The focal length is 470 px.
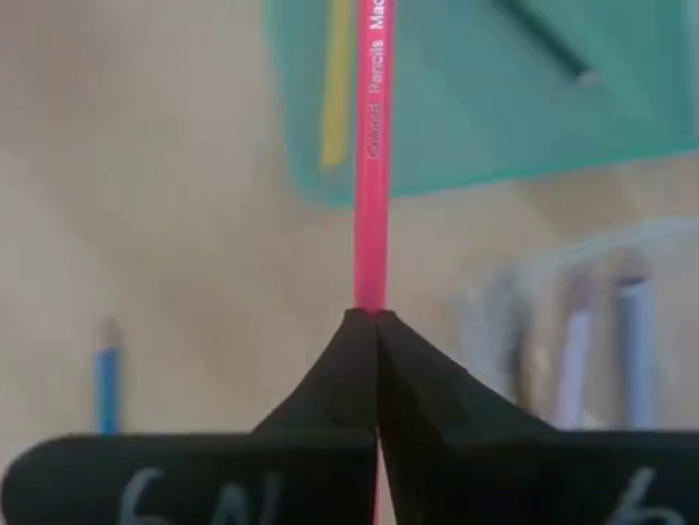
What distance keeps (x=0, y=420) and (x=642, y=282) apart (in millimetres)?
341

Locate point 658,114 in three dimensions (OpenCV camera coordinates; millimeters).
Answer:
(171, -82, 272)

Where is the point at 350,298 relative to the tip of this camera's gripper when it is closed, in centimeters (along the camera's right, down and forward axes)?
(-0.5, -0.1, 13.7)

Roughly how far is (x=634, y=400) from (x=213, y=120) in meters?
0.274

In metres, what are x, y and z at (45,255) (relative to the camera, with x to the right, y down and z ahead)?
(-0.144, -0.003, 0.219)

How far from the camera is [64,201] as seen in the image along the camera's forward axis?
21.9cm

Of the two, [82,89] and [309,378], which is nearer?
[309,378]

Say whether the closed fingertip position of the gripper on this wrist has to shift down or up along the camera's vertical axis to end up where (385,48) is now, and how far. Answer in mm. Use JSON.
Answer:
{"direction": "up", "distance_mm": 62}

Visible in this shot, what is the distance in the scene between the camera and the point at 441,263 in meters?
0.254

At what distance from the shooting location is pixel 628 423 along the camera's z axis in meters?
0.277

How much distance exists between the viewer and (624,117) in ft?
0.880

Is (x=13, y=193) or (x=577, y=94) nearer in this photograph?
(x=13, y=193)

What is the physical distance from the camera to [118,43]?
0.220 meters

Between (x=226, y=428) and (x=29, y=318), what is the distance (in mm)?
108

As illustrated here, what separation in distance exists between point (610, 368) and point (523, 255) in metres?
0.082

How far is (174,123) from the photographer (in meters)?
0.226

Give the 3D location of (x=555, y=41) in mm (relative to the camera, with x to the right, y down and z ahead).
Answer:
(110, -118, 259)

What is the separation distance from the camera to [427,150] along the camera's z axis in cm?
25.0

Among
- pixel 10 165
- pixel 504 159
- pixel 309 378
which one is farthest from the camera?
pixel 504 159

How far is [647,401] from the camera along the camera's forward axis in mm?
279

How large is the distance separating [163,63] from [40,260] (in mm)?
111

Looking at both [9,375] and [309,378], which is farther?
[9,375]

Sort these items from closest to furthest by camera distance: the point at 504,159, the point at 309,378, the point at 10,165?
1. the point at 309,378
2. the point at 10,165
3. the point at 504,159

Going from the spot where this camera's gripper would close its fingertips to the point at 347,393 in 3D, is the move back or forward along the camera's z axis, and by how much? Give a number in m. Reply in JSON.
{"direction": "back", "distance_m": 0.040}

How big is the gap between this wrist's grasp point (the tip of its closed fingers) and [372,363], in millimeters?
30

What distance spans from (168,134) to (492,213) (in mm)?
170

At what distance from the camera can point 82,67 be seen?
0.218 m
